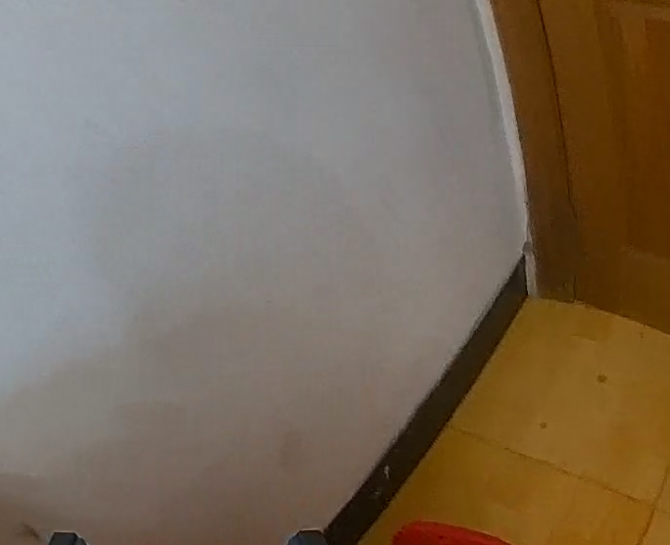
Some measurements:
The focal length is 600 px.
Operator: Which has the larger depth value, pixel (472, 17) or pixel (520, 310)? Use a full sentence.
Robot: For pixel (472, 17) versus pixel (520, 310), the deeper object is pixel (520, 310).
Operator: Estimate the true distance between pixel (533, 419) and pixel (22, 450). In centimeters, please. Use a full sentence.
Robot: The estimated distance from pixel (22, 450) to pixel (533, 419) is 104.9 centimeters.
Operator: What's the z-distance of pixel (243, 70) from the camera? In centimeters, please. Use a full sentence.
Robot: The distance between the lens and pixel (243, 70) is 71.2 centimeters.
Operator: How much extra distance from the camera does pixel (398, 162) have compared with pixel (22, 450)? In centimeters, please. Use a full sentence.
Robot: With pixel (22, 450) set to zero depth, pixel (398, 162) sits at 46.4 centimeters.
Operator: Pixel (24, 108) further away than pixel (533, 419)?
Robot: nope
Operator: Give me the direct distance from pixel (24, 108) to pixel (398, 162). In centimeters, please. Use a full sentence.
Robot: Taking depth into account, pixel (24, 108) and pixel (398, 162) are 63.1 centimeters apart.
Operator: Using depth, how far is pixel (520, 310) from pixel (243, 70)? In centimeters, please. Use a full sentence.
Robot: The distance from pixel (520, 310) to pixel (243, 70) is 106.1 centimeters.
